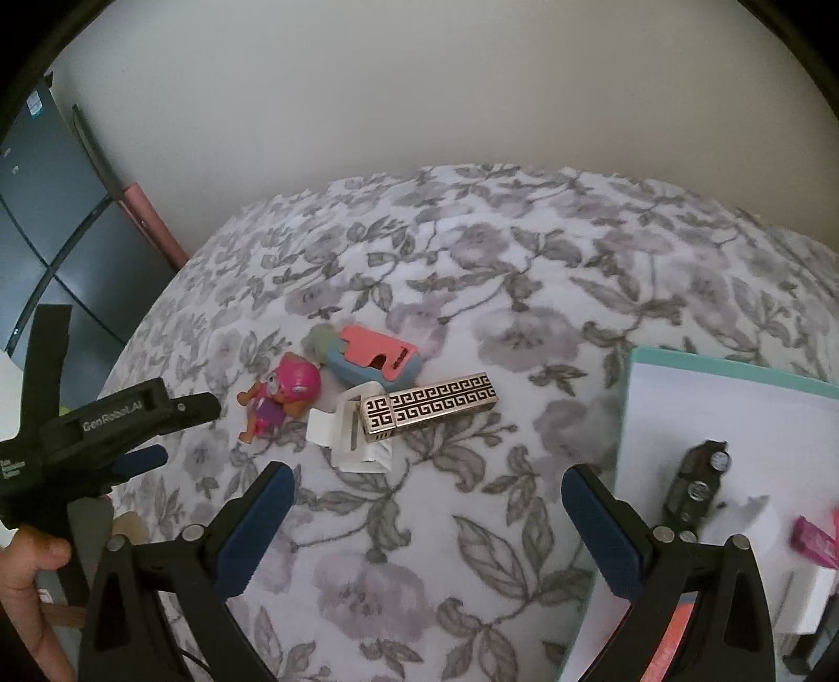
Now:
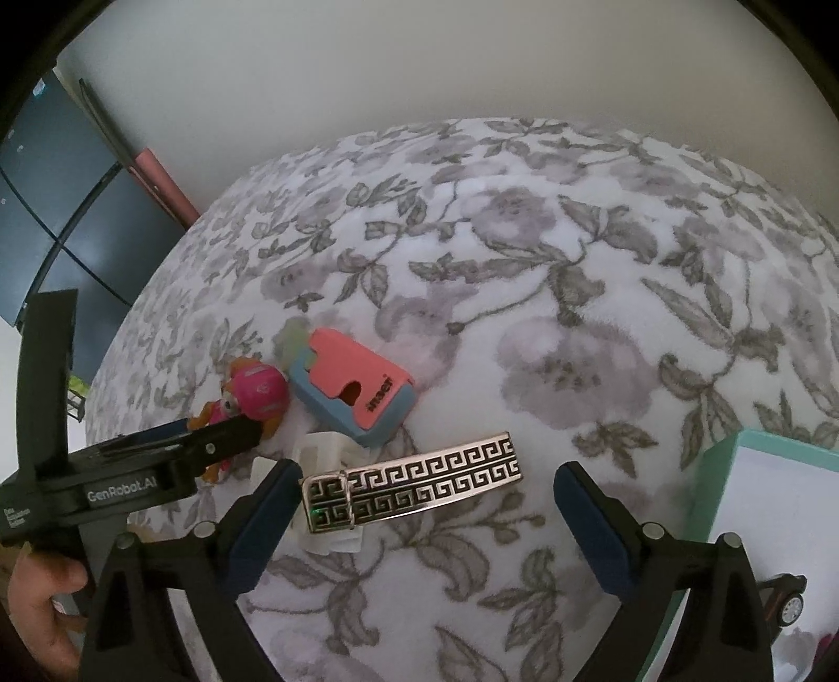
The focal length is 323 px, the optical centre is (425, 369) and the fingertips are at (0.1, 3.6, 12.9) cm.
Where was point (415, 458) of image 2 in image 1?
[430, 386]
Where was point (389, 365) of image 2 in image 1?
[403, 342]
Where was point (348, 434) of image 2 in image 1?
[380, 384]
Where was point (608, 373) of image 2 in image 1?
[548, 337]
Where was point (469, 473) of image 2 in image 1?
[464, 394]
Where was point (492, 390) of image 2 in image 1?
[472, 354]
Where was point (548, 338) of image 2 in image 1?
[506, 320]
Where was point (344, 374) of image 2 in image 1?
[372, 350]
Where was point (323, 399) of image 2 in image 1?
[357, 369]
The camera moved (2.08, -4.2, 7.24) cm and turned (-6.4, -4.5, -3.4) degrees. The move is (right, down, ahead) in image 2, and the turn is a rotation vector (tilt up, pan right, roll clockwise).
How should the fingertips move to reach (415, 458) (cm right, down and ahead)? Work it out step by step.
Same point in image 1: (430, 386)
Lens distortion: small
Corrected for the turn = (430, 386) rotated by (6.4, 4.5, 3.4) degrees = (456, 351)
Parallax in y = 351 − 458 = -107 px
Pixels from centre = 351 − 369 = -18 px
Depth = (focal length × move down − pixels from centre × move ahead) ÷ parallax = (323 × (-4.2) − (-18) × 7.24) ÷ (-107) = (-1356.6 − (-130.32)) ÷ (-107) = -1226.28 ÷ (-107) = 11.5 cm
Right of the camera = (x − centre x) × depth ÷ focal length = (415 − 425) × 11.5 ÷ 323 = -0.4 cm
Down from the camera = (y − centre y) × depth ÷ focal length = (458 − 369) × 11.5 ÷ 323 = 3.2 cm
Offset = (right, down, depth) − fingertips = (-0.4, 3.2, 11.5) − (0.1, 3.6, 12.9) = (-0.5, -0.4, -1.4) cm
Between the fingers? yes
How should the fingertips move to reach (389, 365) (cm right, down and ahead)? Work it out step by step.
Same point in image 1: (403, 342)
Lens distortion: small
Corrected for the turn = (403, 342) rotated by (6.4, 4.5, 3.4) degrees = (431, 305)
Parallax in y = 305 − 365 = -60 px
Pixels from centre = 305 − 369 = -64 px
Depth = (focal length × move down − pixels from centre × move ahead) ÷ parallax = (323 × (-4.2) − (-64) × 7.24) ÷ (-60) = (-1356.6 − (-463.36)) ÷ (-60) = -893.24 ÷ (-60) = 14.9 cm
Right of the camera = (x − centre x) × depth ÷ focal length = (389 − 425) × 14.9 ÷ 323 = -1.7 cm
Down from the camera = (y − centre y) × depth ÷ focal length = (365 − 369) × 14.9 ÷ 323 = -0.2 cm
Offset = (right, down, depth) − fingertips = (-1.7, -0.2, 14.9) − (0.1, 3.6, 12.9) = (-1.8, -3.8, 2.0) cm
Between the fingers? no
